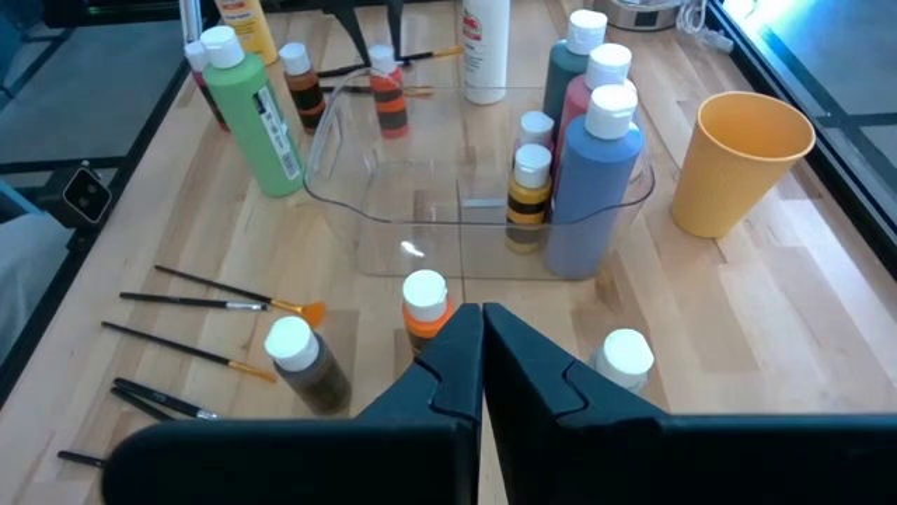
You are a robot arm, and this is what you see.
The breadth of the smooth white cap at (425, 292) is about 2.6 centimeters.
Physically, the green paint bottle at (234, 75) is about 16.1 centimeters in length.
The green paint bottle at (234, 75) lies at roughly 36.7 centimeters from the camera.
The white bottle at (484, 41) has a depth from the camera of 47.9 centimeters.
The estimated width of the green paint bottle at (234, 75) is 4.8 centimeters.
